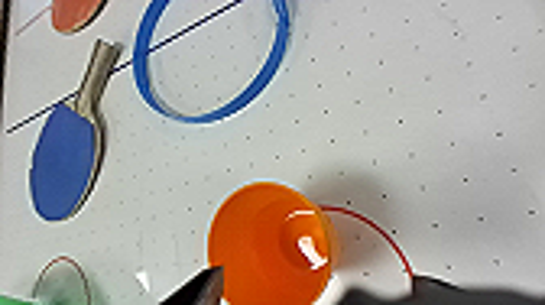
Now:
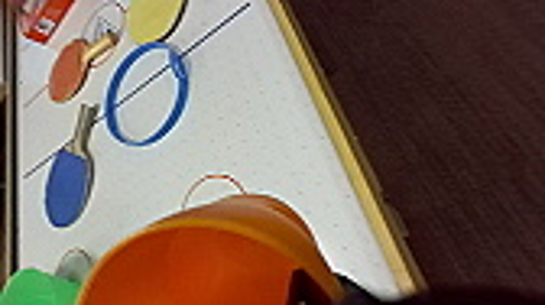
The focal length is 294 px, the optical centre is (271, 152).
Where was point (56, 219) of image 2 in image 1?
[42, 204]
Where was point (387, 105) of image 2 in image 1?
hidden
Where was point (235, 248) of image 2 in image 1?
out of view
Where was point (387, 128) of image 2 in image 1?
hidden
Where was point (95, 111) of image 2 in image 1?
[118, 54]
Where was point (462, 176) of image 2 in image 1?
out of view
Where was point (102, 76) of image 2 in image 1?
[131, 2]
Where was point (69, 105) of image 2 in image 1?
[78, 38]
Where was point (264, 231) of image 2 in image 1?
out of view
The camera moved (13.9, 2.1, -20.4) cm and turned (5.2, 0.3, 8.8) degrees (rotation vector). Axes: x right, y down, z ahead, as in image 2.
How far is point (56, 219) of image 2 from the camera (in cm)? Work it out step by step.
Match in image 1: (42, 204)
Lens distortion: small
With the camera's turn undone = (42, 204) rotated by (-5.2, -0.3, -8.8) degrees = (47, 268)
Shift in y = 268 − 219 = 49 px
Pixels from centre = 268 − 152 = 116 px
Depth = (focal length × move down − pixels from centre × move ahead) / shift = (294 × 2.1 − 116 × (-20.4)) / 49 = (617.4 − (-2366.4)) / 49 = 2983.8 / 49 = 60.9 cm
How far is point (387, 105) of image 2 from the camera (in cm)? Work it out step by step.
Match in image 1: hidden, so can't triangulate
Estimated depth ≈ 106.3 cm
